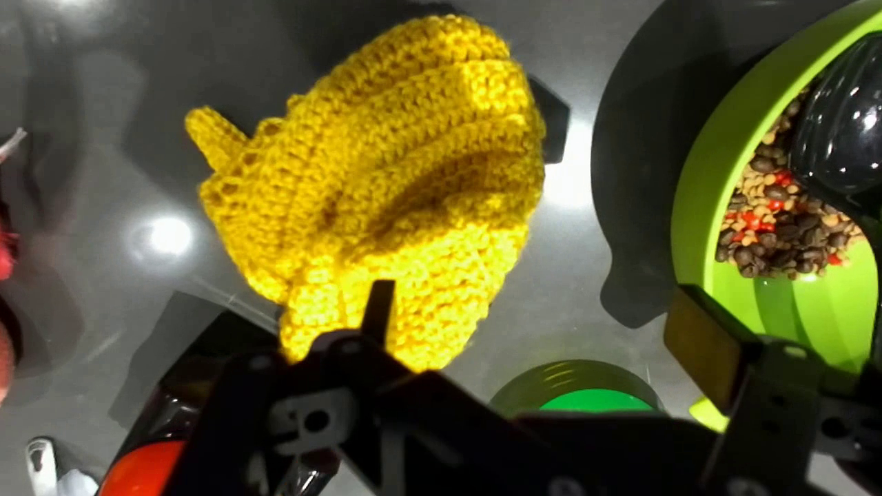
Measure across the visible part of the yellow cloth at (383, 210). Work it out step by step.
Real size ≈ 15.9 cm
Opposite edges: (240, 270), (541, 146)
Size in pixels = √((541 − 240)² + (270 − 146)²) = 326 px
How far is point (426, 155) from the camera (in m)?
0.22
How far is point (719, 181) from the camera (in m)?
0.19
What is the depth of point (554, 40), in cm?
24.5
